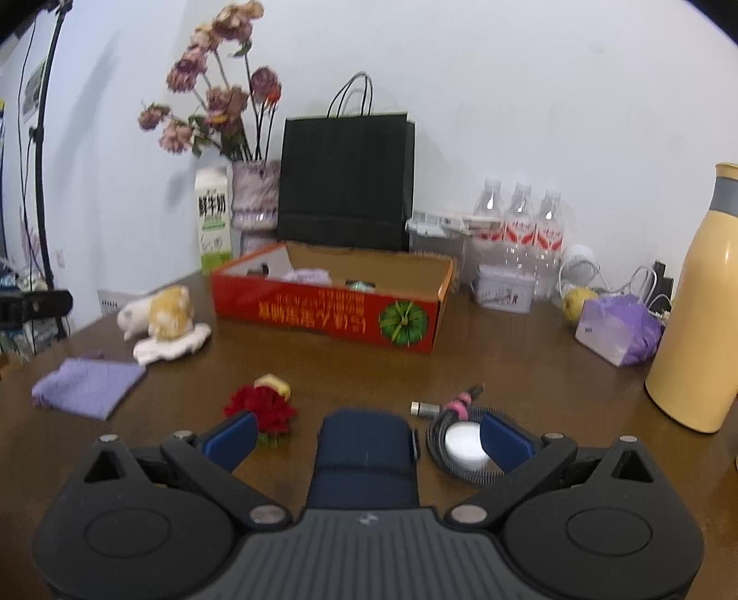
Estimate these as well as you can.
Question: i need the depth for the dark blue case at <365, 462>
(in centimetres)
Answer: 21.6 centimetres.

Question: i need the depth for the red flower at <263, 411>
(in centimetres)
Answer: 25.7 centimetres.

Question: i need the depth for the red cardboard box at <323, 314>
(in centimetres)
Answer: 42.5 centimetres.

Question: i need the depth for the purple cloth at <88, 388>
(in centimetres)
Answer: 28.4 centimetres.

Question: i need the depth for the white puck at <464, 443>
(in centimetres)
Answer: 24.8 centimetres.

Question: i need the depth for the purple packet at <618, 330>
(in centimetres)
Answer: 38.8 centimetres.

